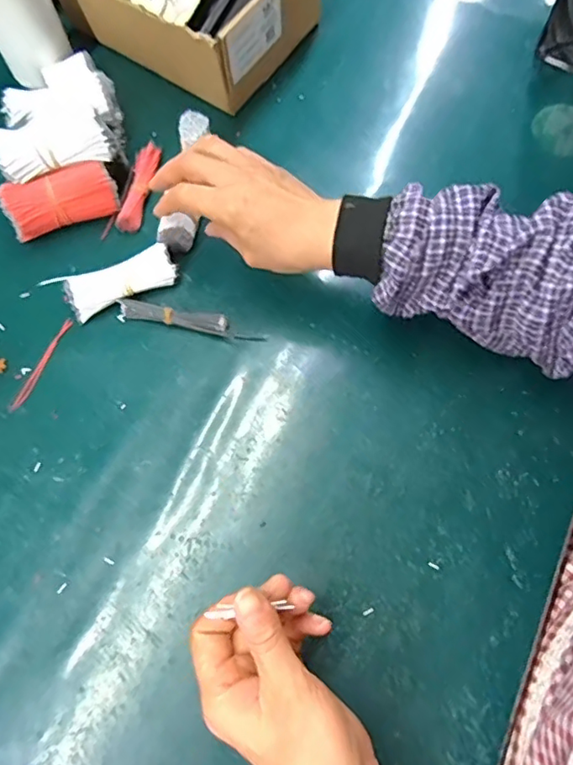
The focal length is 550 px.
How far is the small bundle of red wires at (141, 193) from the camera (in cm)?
50.2
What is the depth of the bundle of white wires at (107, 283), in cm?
46.0
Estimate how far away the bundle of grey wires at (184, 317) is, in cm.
45.3
